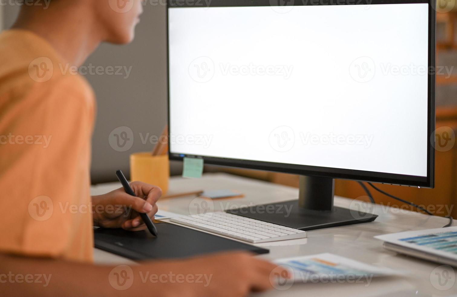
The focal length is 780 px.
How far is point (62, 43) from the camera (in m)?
0.948
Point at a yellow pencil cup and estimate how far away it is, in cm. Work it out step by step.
Location: (150, 169)
Edges: (130, 158), (168, 179)
Size in pixels = √((168 − 130)² + (179 − 158)²) = 43 px
Real size ≈ 8.7 cm
Distance from the camera = focal length × real size / size in pixels = 780 × 8.7 / 43 = 157.8 cm
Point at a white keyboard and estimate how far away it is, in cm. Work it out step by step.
Location: (239, 227)
Edges: (171, 218), (305, 236)
Size in pixels = √((305 − 171)² + (236 − 218)²) = 135 px
Real size ≈ 21.0 cm
Distance from the camera = focal length × real size / size in pixels = 780 × 21.0 / 135 = 121.3 cm
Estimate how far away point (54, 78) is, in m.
0.852
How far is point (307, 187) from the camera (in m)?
1.340
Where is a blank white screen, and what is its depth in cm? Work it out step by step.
Location: (309, 89)
Edges: (170, 77), (426, 93)
Size in pixels = √((426 − 170)² + (93 − 77)²) = 256 px
Real size ≈ 41.7 cm
Distance from the camera = focal length × real size / size in pixels = 780 × 41.7 / 256 = 127.1 cm
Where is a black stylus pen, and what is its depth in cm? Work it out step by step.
Location: (132, 193)
Edges: (117, 169), (156, 236)
Size in pixels = √((156 − 117)² + (236 − 169)²) = 78 px
Real size ≈ 12.2 cm
Distance from the camera = focal length × real size / size in pixels = 780 × 12.2 / 78 = 122.0 cm
